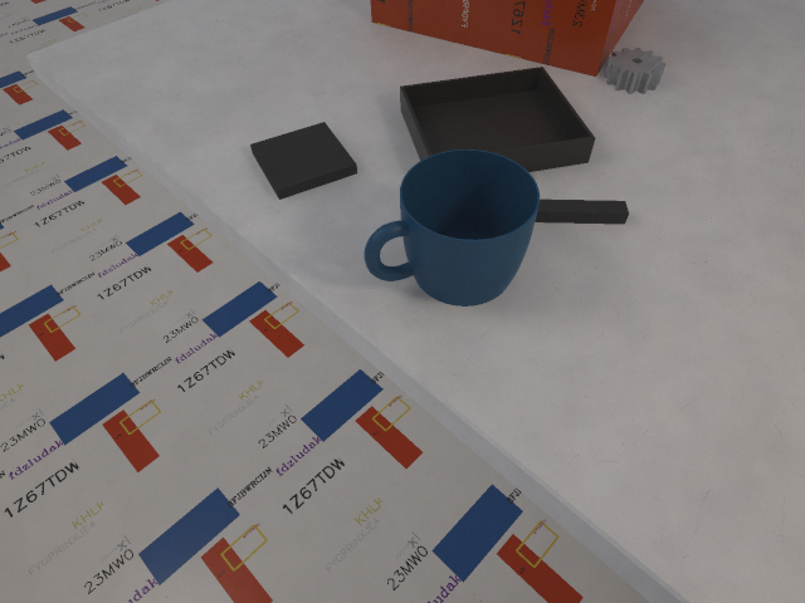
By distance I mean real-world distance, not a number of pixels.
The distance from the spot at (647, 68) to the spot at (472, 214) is 262 mm.
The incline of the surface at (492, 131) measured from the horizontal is 0°.
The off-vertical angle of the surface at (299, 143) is 90°.
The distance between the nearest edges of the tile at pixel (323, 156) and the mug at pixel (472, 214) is 94 mm.
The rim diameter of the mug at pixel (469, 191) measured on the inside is 83 mm.
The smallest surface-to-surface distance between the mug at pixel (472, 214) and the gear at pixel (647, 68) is 237 mm.
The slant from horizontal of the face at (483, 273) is 86°.
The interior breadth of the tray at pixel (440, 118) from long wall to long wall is 109 mm.
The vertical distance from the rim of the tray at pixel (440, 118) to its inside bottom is 21 mm.
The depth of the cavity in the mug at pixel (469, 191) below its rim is 66 mm.
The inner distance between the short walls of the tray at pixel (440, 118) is 130 mm.
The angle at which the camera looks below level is 51°.
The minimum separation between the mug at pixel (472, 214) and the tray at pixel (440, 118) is 48 mm.
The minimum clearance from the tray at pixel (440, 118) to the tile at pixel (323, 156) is 55 mm.
